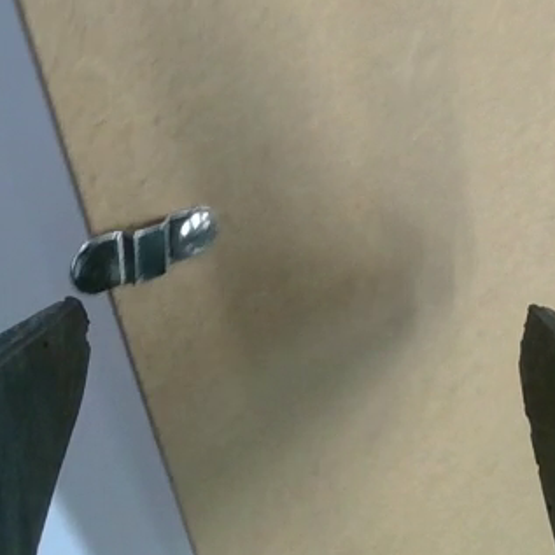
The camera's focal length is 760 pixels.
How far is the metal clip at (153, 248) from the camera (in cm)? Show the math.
Physical size ≈ 2.2 cm
Opposite edges: (70, 273), (216, 230)
Apparent size = √((216 - 70)² + (273 - 230)²) = 152 px
Depth = focal length · physical size / apparent size = 760 · 2.2 / 152 = 11.0 cm
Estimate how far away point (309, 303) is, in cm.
13.4
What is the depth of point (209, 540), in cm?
14.1
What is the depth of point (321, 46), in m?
0.11
